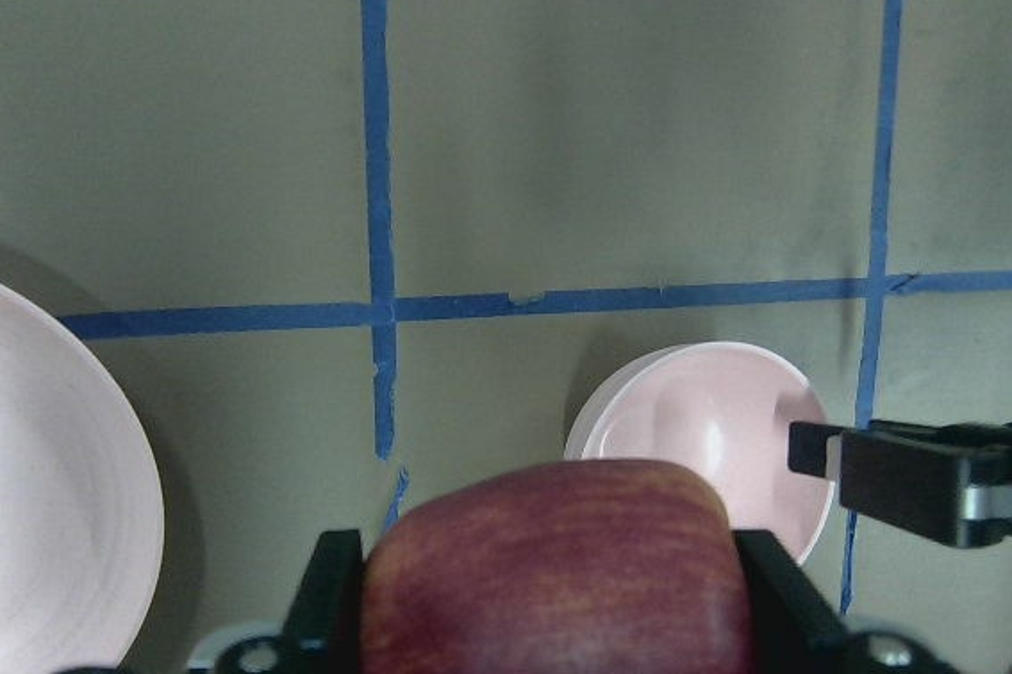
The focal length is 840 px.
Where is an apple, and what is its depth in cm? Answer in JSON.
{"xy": [555, 641], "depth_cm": 12.8}
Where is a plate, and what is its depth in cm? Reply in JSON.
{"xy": [29, 471], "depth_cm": 30.6}
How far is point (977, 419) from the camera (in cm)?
44.0
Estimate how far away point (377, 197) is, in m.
0.329
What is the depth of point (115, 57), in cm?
29.4
